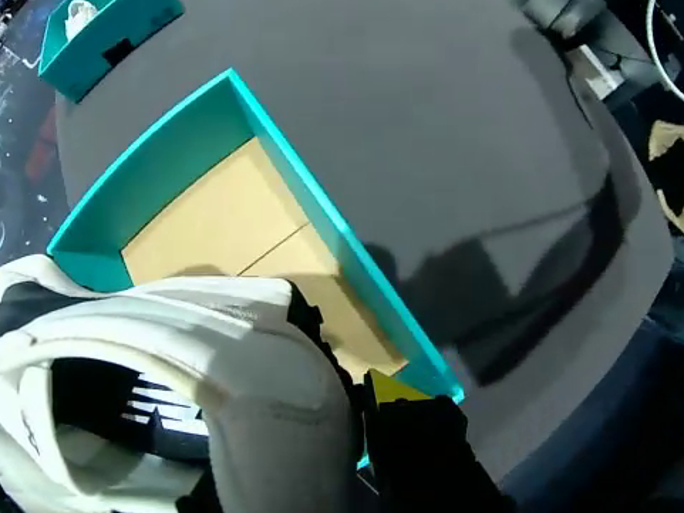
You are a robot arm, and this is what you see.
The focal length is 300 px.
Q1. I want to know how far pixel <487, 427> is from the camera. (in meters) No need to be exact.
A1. 0.35

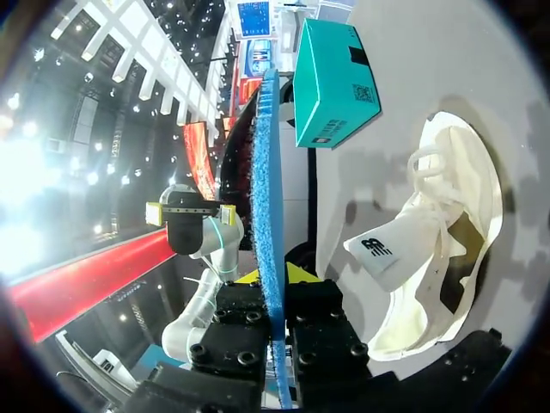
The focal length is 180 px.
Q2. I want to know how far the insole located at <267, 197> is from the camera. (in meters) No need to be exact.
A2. 0.06

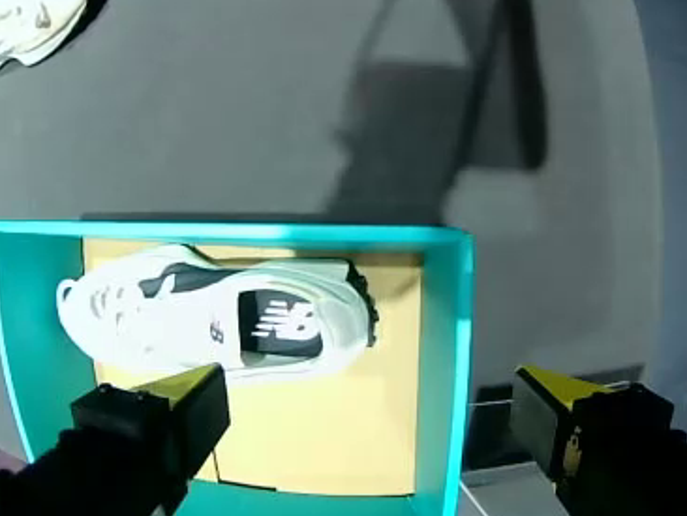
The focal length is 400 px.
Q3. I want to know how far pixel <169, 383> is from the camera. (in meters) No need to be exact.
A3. 0.10

